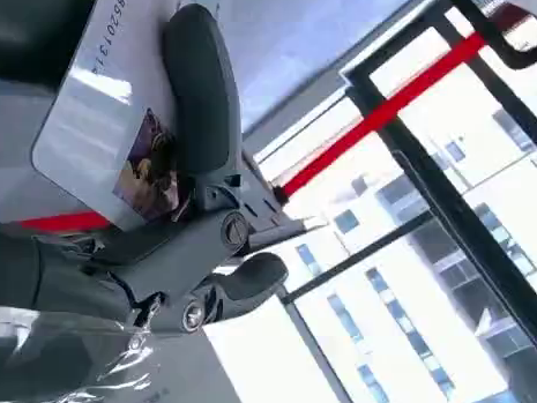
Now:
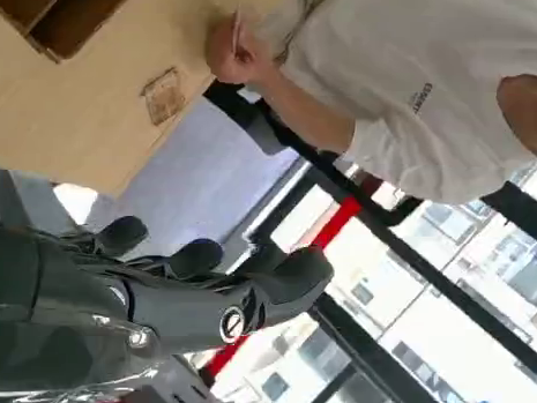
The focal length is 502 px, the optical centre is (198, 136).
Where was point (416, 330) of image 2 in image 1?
[504, 196]
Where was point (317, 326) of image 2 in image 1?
[401, 173]
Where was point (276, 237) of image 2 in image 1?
[375, 78]
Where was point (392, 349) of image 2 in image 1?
[474, 206]
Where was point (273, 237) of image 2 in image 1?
[372, 77]
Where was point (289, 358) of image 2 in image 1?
[365, 199]
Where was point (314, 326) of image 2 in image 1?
[398, 173]
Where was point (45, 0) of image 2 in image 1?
out of view
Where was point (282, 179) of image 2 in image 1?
[397, 14]
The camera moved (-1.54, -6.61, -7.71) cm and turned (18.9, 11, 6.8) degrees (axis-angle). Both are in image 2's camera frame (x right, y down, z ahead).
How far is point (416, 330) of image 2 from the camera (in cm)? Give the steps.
Match in image 1: (504, 196)
Lens distortion: small
Without the rotation = (504, 196) rotated by (-18.9, -11, -6.8) degrees = (417, 330)
Disparity in x = 417 - 416 = 1 px, too small to triangulate
Depth: about 318.3 cm
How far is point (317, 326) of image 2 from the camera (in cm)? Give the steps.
Match in image 1: (401, 173)
Lens distortion: small
Without the rotation = (401, 173) rotated by (-18.9, -11, -6.8) degrees = (319, 323)
Disparity in y = 323 - 326 = -3 px, too small to triangulate
Depth: about 349.8 cm
